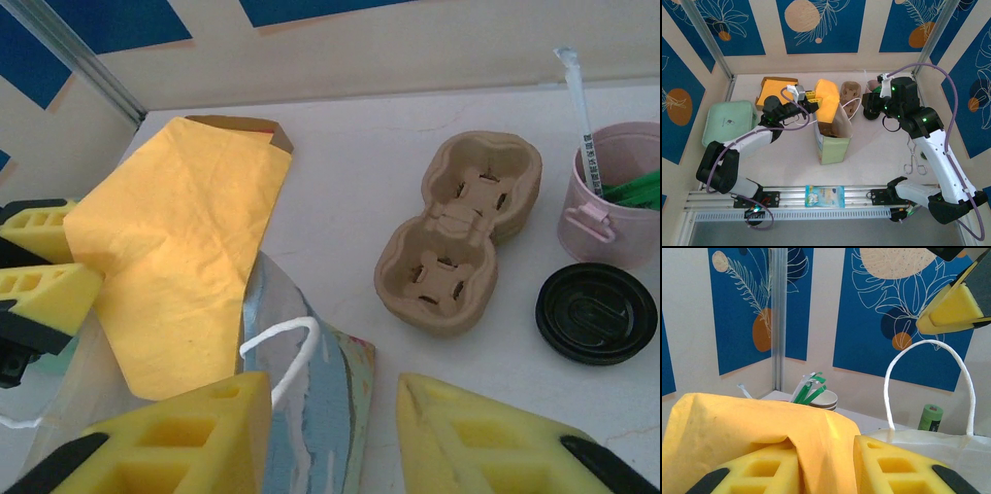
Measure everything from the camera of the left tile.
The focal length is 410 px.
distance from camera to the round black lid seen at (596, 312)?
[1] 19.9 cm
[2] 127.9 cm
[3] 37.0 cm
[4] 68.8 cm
3

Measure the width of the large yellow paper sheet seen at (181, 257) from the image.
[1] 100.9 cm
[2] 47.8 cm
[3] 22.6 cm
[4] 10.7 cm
4

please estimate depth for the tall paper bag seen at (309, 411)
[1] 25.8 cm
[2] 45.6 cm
1

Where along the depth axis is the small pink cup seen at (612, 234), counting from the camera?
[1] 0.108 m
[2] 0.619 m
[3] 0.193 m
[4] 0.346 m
4

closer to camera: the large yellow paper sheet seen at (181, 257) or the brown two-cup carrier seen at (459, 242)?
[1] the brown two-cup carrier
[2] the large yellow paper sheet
2

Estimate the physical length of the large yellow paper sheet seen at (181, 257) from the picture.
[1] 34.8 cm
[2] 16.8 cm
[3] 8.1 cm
2

